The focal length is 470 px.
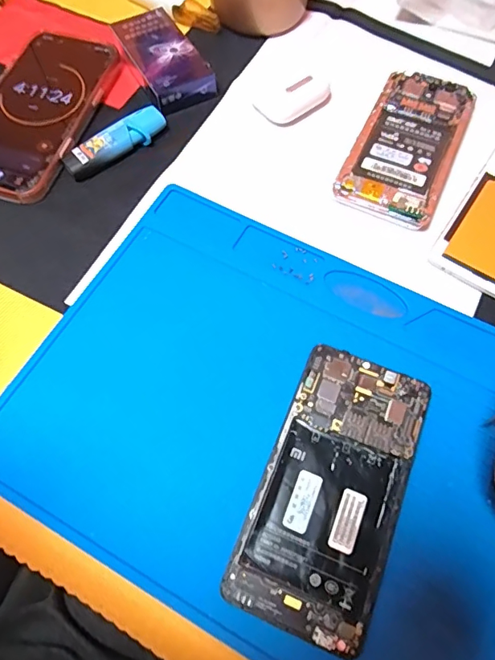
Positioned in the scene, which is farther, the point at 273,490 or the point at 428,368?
the point at 428,368

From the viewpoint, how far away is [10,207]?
1.125ft

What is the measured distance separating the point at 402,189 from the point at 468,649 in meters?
0.27

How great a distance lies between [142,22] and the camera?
392 millimetres

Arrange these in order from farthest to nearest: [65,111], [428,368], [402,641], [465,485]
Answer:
[65,111] → [428,368] → [465,485] → [402,641]

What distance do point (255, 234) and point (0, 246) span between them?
7.03 inches

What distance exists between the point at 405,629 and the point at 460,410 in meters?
0.12

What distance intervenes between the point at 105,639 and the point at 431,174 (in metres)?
0.48

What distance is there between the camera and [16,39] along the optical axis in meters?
0.42

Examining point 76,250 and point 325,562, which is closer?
point 325,562

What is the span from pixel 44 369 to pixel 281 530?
0.557ft

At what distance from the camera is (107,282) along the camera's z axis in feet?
1.02

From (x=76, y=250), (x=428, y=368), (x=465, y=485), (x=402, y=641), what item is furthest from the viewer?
(x=76, y=250)

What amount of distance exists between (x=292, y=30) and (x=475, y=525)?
0.42 m

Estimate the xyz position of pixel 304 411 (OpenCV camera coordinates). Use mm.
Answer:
(33, 47, 270)

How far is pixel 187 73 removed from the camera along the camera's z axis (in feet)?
1.22

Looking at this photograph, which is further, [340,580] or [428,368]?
[428,368]

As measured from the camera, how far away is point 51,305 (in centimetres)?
30.8

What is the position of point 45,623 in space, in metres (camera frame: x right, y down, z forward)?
(-0.188, 0.274, 0.438)

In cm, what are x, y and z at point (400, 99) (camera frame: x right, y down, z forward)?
(12.0, -18.0, 36.8)

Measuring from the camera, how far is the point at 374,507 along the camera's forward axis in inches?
9.87

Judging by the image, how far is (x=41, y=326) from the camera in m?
0.30

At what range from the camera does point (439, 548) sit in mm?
246
